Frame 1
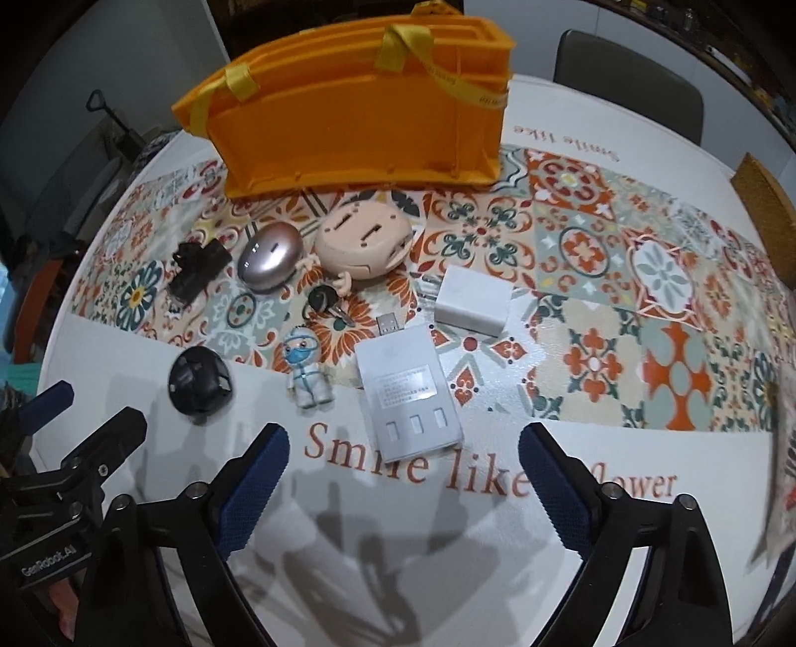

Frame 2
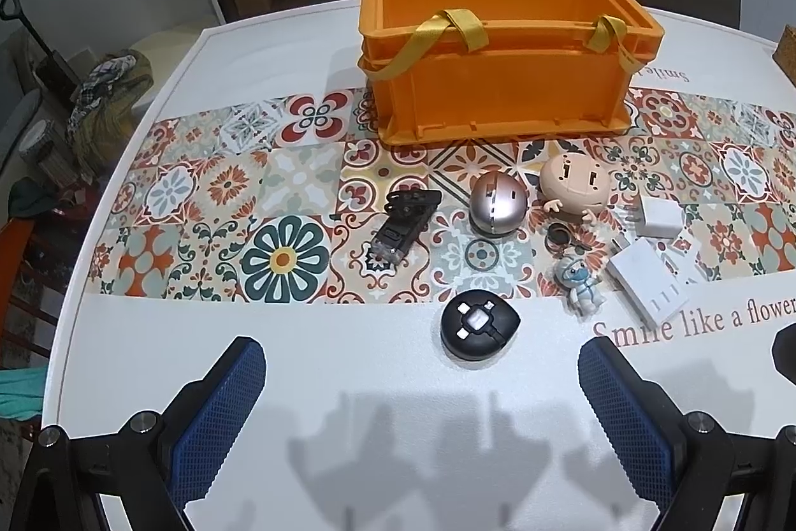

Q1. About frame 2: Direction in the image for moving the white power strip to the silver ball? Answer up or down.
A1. up

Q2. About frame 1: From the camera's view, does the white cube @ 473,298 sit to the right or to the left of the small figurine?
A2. right

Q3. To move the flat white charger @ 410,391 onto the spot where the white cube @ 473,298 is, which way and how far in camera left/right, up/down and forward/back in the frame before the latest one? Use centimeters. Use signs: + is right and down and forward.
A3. 4.0, -5.6, 1.2

